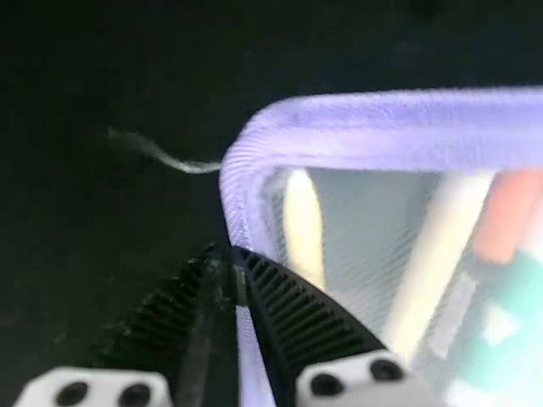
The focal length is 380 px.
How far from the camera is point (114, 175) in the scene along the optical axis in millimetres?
114

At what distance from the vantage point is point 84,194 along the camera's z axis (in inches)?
4.58

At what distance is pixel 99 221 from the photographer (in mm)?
119

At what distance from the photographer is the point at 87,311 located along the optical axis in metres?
0.136

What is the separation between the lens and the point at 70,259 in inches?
4.91

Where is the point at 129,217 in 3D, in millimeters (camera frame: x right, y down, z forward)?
(-42, 6, 118)

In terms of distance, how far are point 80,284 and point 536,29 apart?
0.155 metres

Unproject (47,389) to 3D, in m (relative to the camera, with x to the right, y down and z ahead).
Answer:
(-0.041, 0.036, 0.072)

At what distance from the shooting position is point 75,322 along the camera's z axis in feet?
0.454

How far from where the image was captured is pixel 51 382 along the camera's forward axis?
73mm

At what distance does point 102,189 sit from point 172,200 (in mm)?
21

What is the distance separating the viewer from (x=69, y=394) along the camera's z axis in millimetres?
73

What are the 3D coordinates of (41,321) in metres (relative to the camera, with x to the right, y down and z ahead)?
(-0.081, 0.044, 0.138)

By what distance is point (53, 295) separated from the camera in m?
0.132

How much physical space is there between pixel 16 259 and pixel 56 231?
1.9cm

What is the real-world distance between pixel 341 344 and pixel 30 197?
99 mm

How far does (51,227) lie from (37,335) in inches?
1.93

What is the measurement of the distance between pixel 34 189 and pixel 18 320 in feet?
0.178
